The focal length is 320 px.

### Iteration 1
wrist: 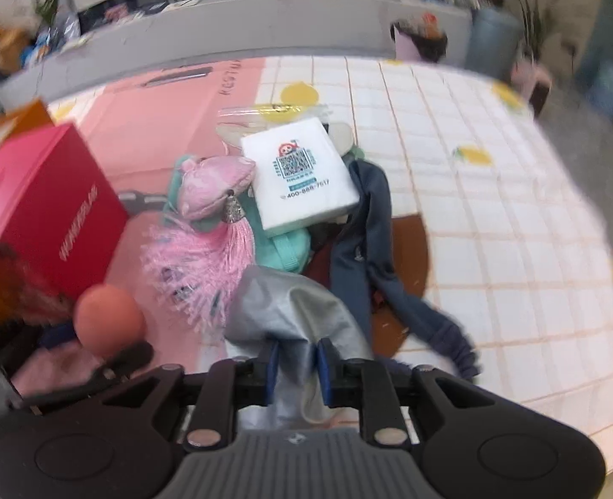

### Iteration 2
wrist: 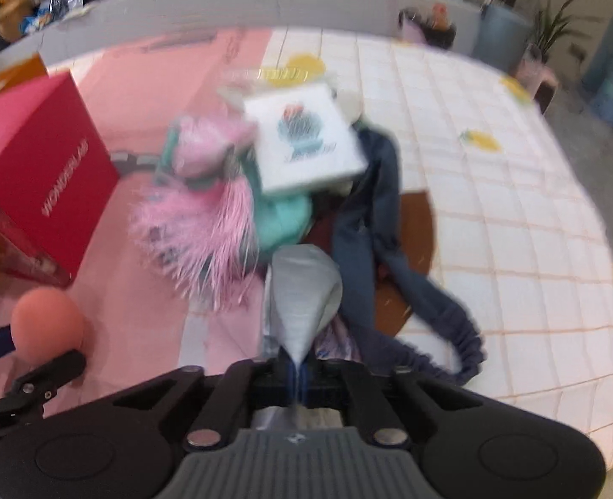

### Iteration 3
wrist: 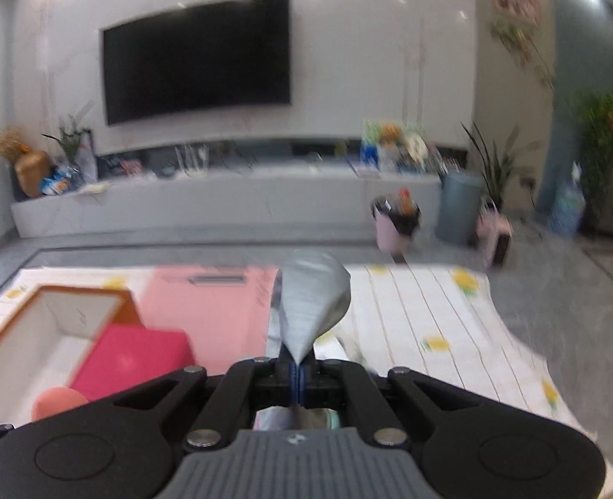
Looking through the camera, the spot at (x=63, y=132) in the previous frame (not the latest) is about 16 cm away.
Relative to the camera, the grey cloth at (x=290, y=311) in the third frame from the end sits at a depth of 13 cm.
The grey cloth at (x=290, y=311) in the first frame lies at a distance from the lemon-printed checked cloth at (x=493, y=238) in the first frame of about 21 cm.
